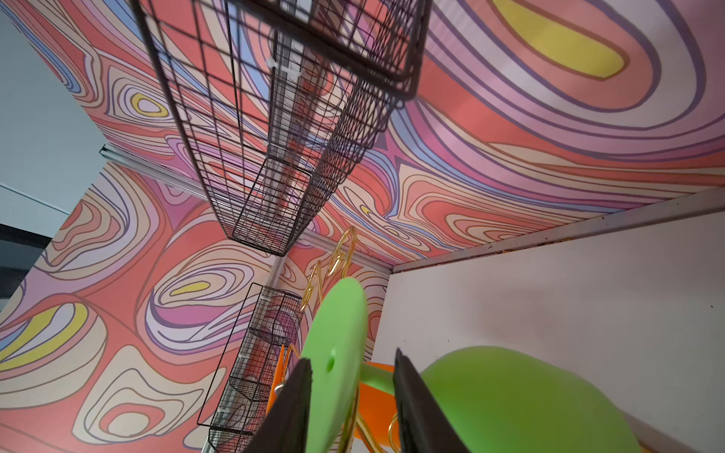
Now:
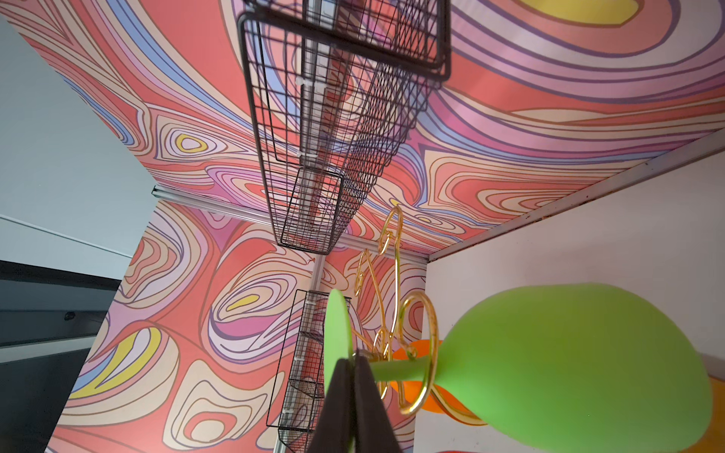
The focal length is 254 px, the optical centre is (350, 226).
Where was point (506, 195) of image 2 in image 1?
[473, 223]
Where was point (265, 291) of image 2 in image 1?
[217, 280]
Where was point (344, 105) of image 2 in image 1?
[320, 101]
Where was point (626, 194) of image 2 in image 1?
[581, 243]
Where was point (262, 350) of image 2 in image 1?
[205, 342]
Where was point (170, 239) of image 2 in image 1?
[115, 207]
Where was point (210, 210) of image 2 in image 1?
[168, 182]
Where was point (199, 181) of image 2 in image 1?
[157, 149]
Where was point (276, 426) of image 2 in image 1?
[208, 425]
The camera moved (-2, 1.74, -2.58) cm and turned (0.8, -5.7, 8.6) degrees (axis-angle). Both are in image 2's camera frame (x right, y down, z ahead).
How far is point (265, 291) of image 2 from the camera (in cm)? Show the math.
Match in image 1: (217, 280)
Lens distortion: small
Without the rotation = (217, 280) rotated by (-0.8, 5.7, -8.6) degrees = (256, 298)
Parallax in x = 256 - 265 = -9 px, too small to triangulate
Depth by eye ≈ 82.3 cm
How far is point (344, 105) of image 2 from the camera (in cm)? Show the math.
Match in image 1: (320, 101)
Lens distortion: small, but non-square pixels can throw off triangulation
Depth by eye ≈ 38.4 cm
